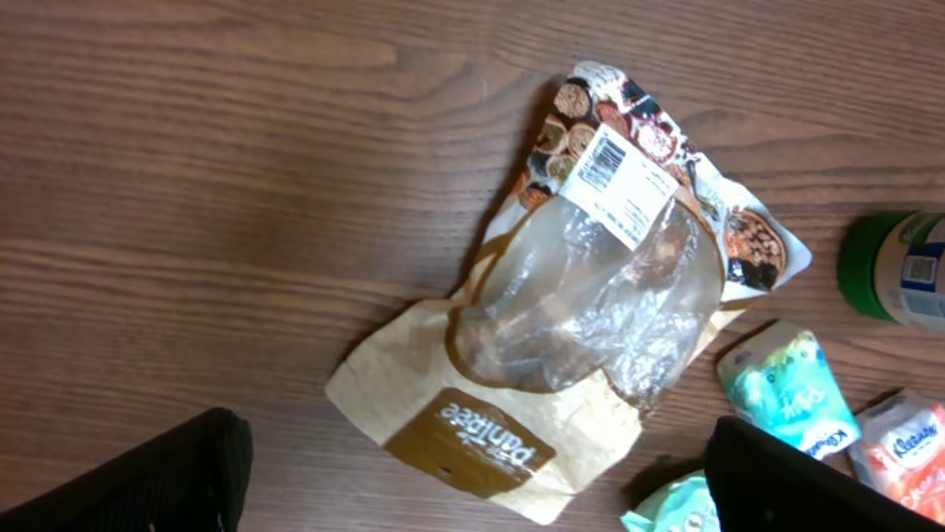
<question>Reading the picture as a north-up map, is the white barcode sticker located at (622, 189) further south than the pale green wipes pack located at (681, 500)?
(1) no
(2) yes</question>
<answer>1</answer>
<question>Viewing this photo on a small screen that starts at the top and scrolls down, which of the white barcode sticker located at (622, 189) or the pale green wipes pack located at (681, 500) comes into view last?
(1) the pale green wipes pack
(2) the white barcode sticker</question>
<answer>1</answer>
